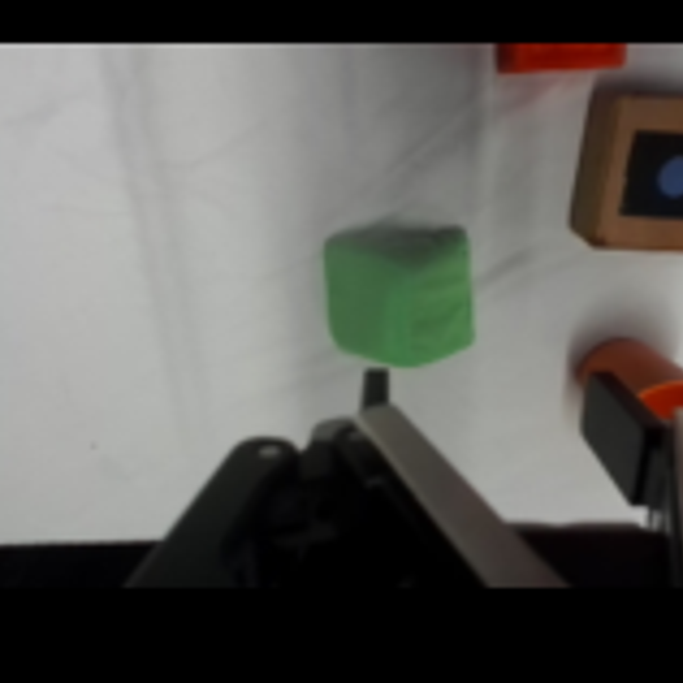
[INFO] the surface at (456, 179) range from camera: 0.330 meters
[INFO] distance from camera to the surface at (572, 192): 0.326 meters
[INFO] the surface at (84, 136) camera distance: 0.341 meters
